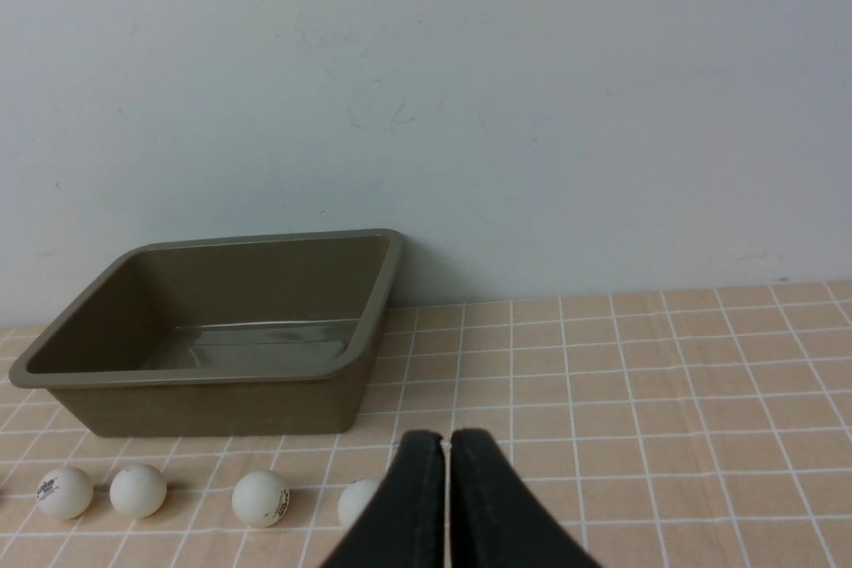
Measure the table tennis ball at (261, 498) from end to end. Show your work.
Real span ≈ 3.9 cm
Edge pixels: (232, 498), (289, 498)
Span in the image = 289 - 232 = 57 px
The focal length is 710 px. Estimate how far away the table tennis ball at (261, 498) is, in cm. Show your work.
Distance from the camera = focal length · real span / span in the image = 710 · 3.9 / 57 = 48.6 cm
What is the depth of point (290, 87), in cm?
64.0
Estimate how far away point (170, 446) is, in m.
0.615
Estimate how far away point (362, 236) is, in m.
0.695
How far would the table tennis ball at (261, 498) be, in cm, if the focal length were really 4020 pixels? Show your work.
Distance from the camera = focal length · real span / span in the image = 4020 · 3.9 / 57 = 275.1 cm
